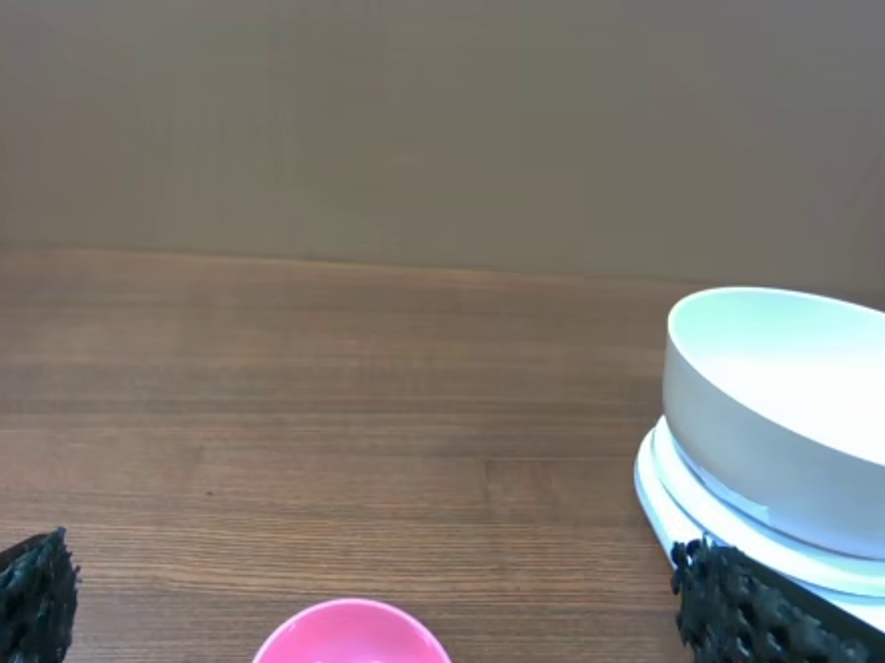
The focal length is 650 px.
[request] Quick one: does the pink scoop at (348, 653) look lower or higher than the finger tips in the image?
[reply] The pink scoop at (348, 653) is lower in the image.
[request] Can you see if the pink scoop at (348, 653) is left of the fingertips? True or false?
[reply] True
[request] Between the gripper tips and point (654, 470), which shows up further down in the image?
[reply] In the image, the gripper tips appear further down.
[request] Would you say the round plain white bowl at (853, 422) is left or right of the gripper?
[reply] Right, judging by the image.
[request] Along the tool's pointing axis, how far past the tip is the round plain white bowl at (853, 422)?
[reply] The round plain white bowl at (853, 422): 9.2 in.
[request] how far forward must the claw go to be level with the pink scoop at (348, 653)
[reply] About 3.7 in.
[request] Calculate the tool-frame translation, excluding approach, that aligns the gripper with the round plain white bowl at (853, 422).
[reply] It's 10.1 in to the right and 4.9 in down in the gripper's frame.
